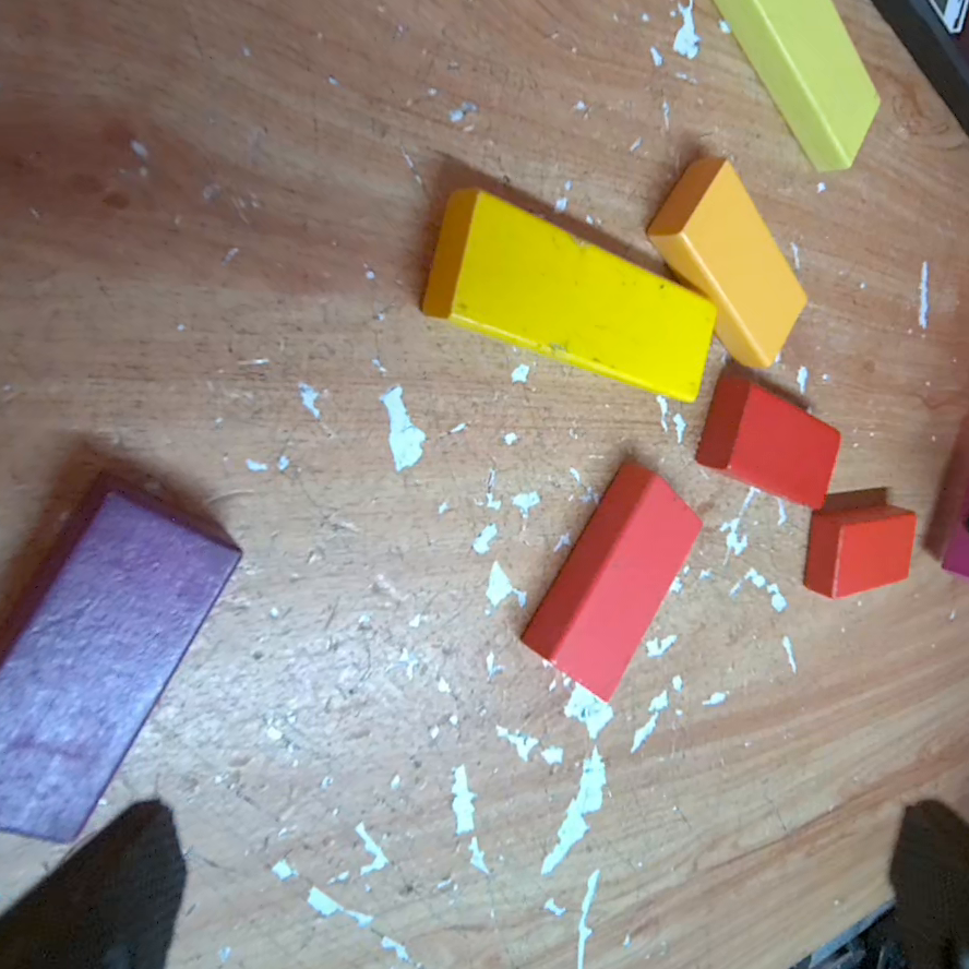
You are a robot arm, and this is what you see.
<question>Now determine: the orange block at <727, 261> or the purple block at <78, 657>, which is farther from the camera?</question>
<answer>My answer is the orange block.</answer>
<question>I'm curious how wide the longer red block at <611, 583> is.</question>
<answer>3.3 cm or so.</answer>
<question>How long do you think the longer red block at <611, 583> is?</question>
<answer>Around 6.0 cm, longest side.</answer>
<question>I want the one farther from the camera, the lime block at <785, 16> or the long yellow block at <565, 298>.</question>
<answer>The lime block.</answer>
